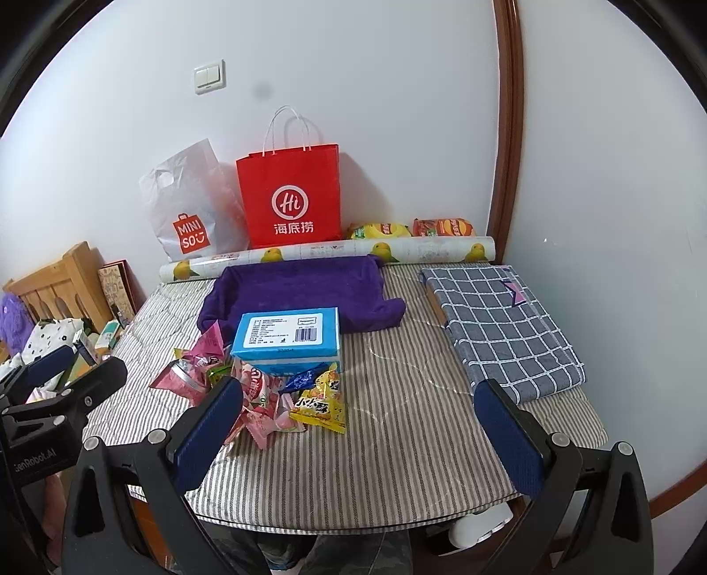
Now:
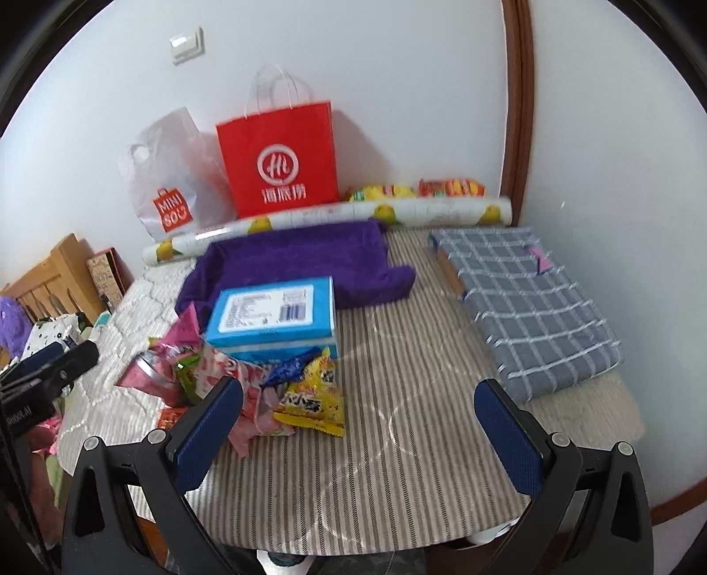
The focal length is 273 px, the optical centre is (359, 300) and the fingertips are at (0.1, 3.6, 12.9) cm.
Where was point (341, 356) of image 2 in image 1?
[343, 371]
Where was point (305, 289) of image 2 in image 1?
[315, 316]
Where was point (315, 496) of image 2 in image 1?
[321, 480]
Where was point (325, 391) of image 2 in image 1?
[332, 396]
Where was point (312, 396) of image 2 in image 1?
[321, 400]
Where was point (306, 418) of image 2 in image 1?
[315, 418]
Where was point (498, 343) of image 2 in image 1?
[471, 363]
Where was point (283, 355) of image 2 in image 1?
[296, 368]
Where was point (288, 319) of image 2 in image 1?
[302, 339]
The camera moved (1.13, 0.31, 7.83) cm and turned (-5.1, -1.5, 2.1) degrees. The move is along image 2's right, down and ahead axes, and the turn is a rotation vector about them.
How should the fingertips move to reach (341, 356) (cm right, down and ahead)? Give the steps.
Same point in image 1: (343, 371)
Lens distortion: too large to triangulate
Depth by eye ~ 32.4 cm
Right of the camera = (x - centre x) * depth / focal length = (341 - 359) * 32.4 / 273 = -2.1 cm
Down from the camera = (y - centre y) * depth / focal length = (356 - 300) * 32.4 / 273 = 6.6 cm
From the fingertips = (right, down, depth) - fingertips = (-2.1, 6.6, 32.4) - (0.1, 3.6, 12.9) = (-2.2, 3.0, 19.5) cm
Between the fingers? no
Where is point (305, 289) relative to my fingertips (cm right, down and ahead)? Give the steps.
Same point in image 1: (315, 316)
Lens distortion: small
With the camera's turn undone = (315, 316) rotated by (5.1, 1.5, -2.1) degrees = (323, 293)
Disparity in x = 323 - 305 = 18 px
Pixels from centre = 323 - 359 = -36 px
Depth = (focal length * move right - pixels from centre * move ahead) / disparity = (273 * 1.13 - (-36) * 7.83) / 18 = (308.49 - (-281.88)) / 18 = 590.37 / 18 = 32.8 cm
Right of the camera = (x - centre x) * depth / focal length = (305 - 359) * 32.8 / 273 = -6.5 cm
Down from the camera = (y - centre y) * depth / focal length = (289 - 300) * 32.8 / 273 = -1.3 cm
From the fingertips = (right, down, depth) - fingertips = (-6.5, -1.3, 32.8) - (0.1, 3.6, 12.9) = (-6.6, -4.9, 19.9) cm
Between the fingers? no
